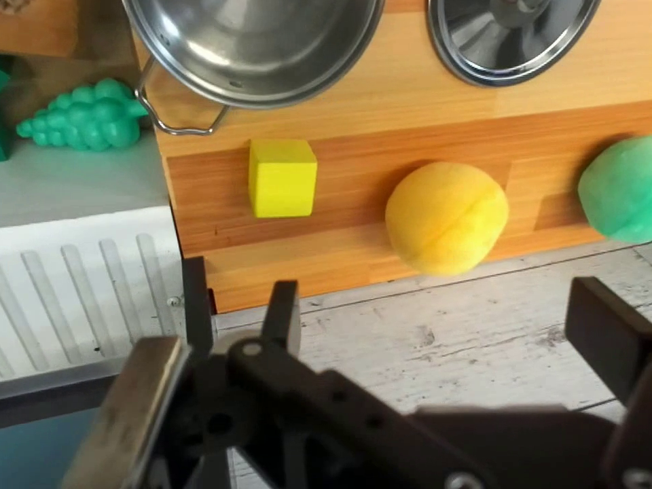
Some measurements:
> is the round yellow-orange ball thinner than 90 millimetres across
yep
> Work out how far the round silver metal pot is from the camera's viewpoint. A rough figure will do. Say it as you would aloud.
two hundred nineteen millimetres
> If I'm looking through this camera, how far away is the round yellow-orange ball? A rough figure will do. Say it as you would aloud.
two hundred forty-three millimetres
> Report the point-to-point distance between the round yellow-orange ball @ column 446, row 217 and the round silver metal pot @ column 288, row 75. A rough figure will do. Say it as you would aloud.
ninety-nine millimetres
